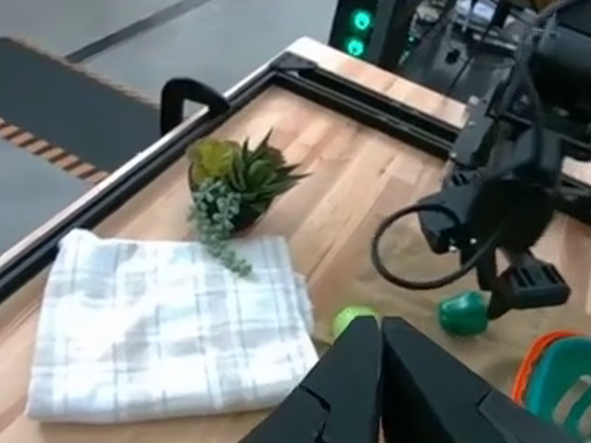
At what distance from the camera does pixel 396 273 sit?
65.2 centimetres

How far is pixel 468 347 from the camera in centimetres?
58.5

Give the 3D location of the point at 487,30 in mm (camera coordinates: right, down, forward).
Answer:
(859, -855, 2467)

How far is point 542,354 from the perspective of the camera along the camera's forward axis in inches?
19.17

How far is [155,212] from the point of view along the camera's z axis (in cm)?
66.1

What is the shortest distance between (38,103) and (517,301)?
2134 mm

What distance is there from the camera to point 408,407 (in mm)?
78

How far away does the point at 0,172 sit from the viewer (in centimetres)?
188.9

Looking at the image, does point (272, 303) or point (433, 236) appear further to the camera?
point (272, 303)

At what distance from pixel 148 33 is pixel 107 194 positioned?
2.281 m

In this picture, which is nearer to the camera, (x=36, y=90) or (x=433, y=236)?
(x=433, y=236)

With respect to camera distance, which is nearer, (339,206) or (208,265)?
(208,265)

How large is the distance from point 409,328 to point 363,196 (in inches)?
25.87

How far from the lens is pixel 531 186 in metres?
0.384

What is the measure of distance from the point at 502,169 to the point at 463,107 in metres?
0.597

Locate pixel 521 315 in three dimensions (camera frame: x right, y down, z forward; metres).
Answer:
(0.267, 0.111, 0.634)

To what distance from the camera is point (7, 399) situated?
0.477 metres

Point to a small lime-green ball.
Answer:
(346, 318)
